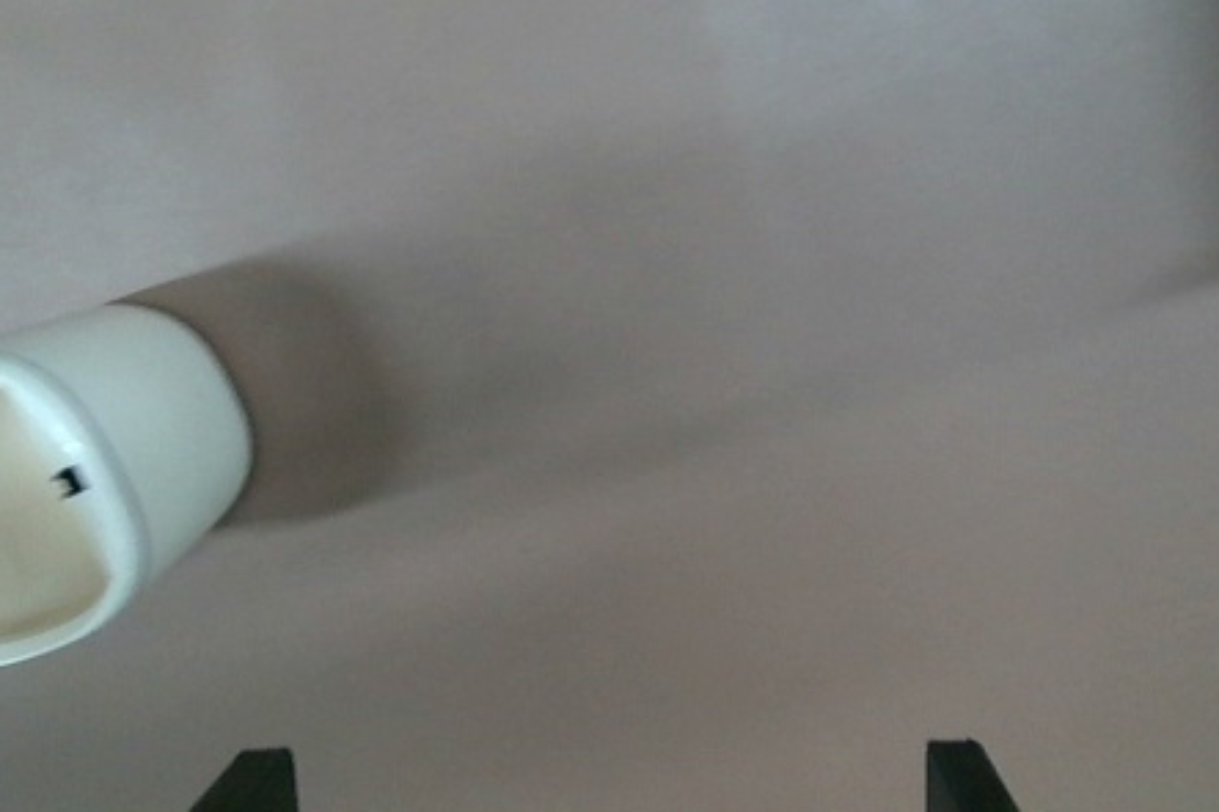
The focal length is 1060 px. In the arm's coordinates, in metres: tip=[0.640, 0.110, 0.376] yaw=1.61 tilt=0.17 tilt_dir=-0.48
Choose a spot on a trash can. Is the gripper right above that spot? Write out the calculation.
Trash can: pixel (17, 494)
Spot straight below the gripper: (734, 268)
Gap right in the picture ~ -0.316 m
Gap up in the picture ~ -0.081 m
Picture right, in the arm's axes = (cos(yaw), sin(yaw)) = (cos(1.61), sin(1.61)) = (-0.039, 0.999)
Picture up, in the arm's axes = (-sin(yaw), cos(yaw)) = (-0.999, -0.039)
Move = gap right * picture right + gap up * picture up = -0.316 * (-0.039, 0.999) + (-0.081) * (-0.999, -0.039) = (0.093, -0.313) m
New position = tip + move = (0.640, 0.110) + (0.093, -0.313) = (0.733, -0.203) m
Distance to move = sqrt(0.093**2 + (-0.313)**2) = 0.327 m
Lined up (within 0.02 m)? 0.327 >= 0.02, so no
